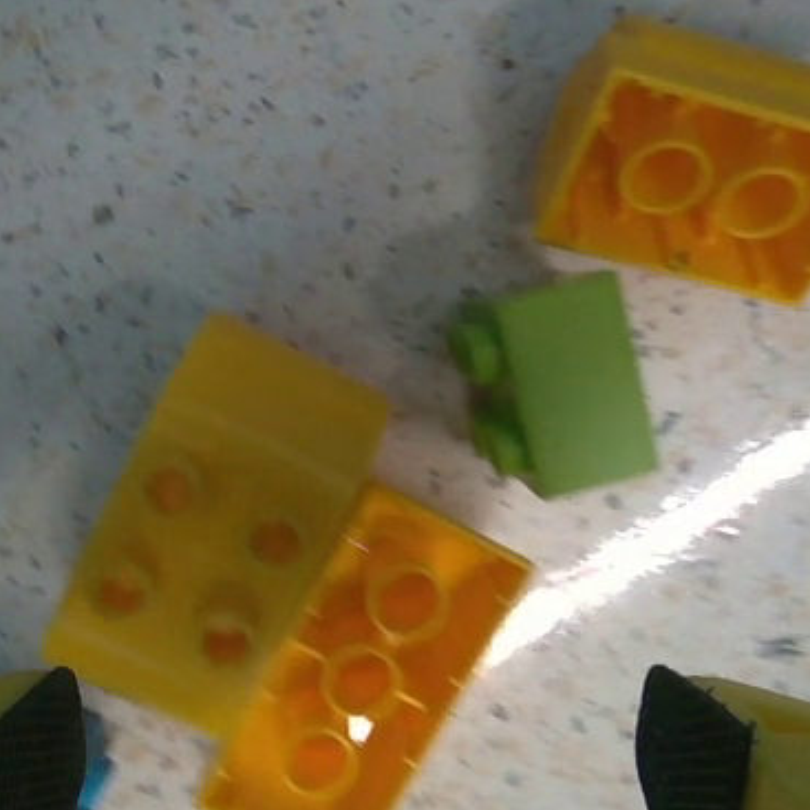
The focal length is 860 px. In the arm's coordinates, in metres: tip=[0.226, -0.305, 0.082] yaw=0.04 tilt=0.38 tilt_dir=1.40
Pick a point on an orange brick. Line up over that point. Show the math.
Orange brick: pixel (365, 669)
Where the gripper would land: (339, 577)
Offset right in the picture ~ 0.004 m
Offset up in the picture ~ -0.016 m
Picture right, in the arm's axes = (cos(yaw), sin(yaw)) = (cos(0.04), sin(0.04)) = (0.999, 0.040)
Picture up, in the arm's axes = (-sin(yaw), cos(yaw)) = (-0.040, 0.999)
Move = offset right * picture right + offset up * picture up = 0.004 * (0.999, 0.040) + (-0.016) * (-0.040, 0.999) = (0.005, -0.016) m
New position = tip + move = (0.226, -0.305) + (0.005, -0.016) = (0.231, -0.321) m
Length of the move = sqrt(0.005**2 + (-0.016)**2) = 0.017 m
Already lined up (within 0.02 m)? 0.017 < 0.02, so yes
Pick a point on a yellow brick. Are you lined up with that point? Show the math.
Yellow brick: pixel (219, 515)
Where the gripper would land: (339, 577)
Offset right in the picture ~ -0.017 m
Offset up in the picture ~ 0.016 m
Picture right, in the arm's axes = (cos(yaw), sin(yaw)) = (cos(0.04), sin(0.04)) = (0.999, 0.040)
Picture up, in the arm's axes = (-sin(yaw), cos(yaw)) = (-0.040, 0.999)
Move = offset right * picture right + offset up * picture up = -0.017 * (0.999, 0.040) + 0.016 * (-0.040, 0.999) = (-0.018, 0.015) m
New position = tip + move = (0.226, -0.305) + (-0.018, 0.015) = (0.208, -0.290) m
Length of the move = sqrt((-0.018)**2 + 0.015**2) = 0.023 m
Lined up (within 0.02 m)? 0.023 >= 0.02, so no
